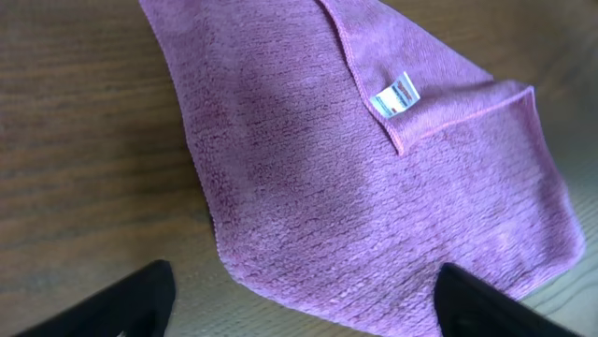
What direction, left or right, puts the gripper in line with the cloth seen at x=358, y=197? right
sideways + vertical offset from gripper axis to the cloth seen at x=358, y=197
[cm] right: 3.9 centimeters, down: 3.4 centimeters
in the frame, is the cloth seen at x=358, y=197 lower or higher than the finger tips higher
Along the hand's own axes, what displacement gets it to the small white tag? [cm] right: 7.3 centimeters, up: 2.0 centimeters, forward: 15.7 centimeters
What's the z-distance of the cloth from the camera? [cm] 20.3 centimeters
